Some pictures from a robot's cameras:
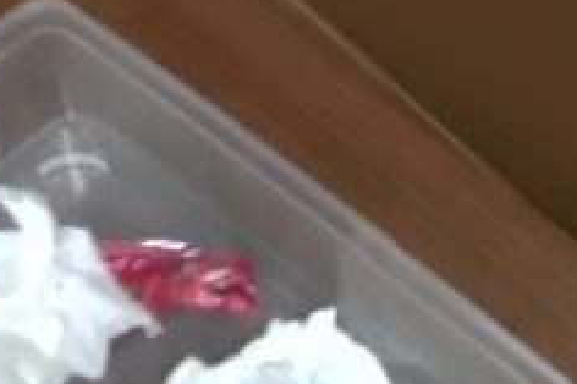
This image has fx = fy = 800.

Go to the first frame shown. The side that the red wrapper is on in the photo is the left.
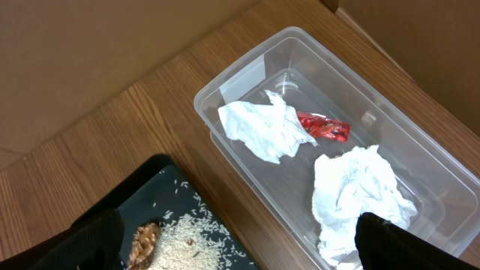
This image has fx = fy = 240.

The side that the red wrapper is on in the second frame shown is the right.
